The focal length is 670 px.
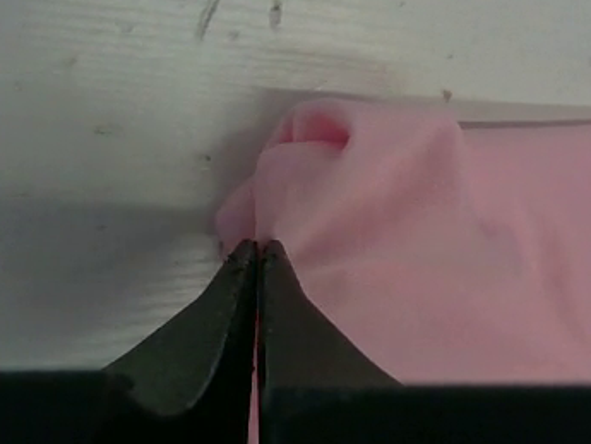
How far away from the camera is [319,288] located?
16.9 centimetres

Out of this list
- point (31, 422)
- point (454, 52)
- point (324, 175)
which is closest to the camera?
point (31, 422)

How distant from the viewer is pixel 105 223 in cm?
15.1

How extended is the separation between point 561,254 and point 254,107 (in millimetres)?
110

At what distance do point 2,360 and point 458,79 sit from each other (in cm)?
13.3

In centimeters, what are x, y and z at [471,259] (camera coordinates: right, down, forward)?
(4.9, 1.0, 18.9)

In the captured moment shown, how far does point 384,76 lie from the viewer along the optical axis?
17.0 centimetres

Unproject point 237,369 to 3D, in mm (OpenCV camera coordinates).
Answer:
(-8, 19, 89)

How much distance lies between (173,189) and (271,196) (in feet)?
0.07

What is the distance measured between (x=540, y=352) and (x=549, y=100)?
0.255 feet

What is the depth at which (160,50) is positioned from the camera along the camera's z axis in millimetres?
145

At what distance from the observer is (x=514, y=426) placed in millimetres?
33

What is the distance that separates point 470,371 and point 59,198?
12.7cm

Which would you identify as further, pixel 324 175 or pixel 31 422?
pixel 324 175

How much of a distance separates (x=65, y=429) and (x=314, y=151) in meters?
0.13

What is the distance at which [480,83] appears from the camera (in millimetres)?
182

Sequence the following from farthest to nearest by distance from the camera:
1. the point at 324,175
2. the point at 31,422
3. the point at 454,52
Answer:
1. the point at 454,52
2. the point at 324,175
3. the point at 31,422

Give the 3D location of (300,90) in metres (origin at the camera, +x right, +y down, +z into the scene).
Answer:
(0.001, -0.032, 0.161)

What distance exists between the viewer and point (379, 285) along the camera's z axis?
0.18 metres

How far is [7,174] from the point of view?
14.0 centimetres

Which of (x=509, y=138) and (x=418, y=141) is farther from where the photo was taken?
(x=509, y=138)

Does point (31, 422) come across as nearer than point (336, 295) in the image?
Yes

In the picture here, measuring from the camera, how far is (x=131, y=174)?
5.92 inches
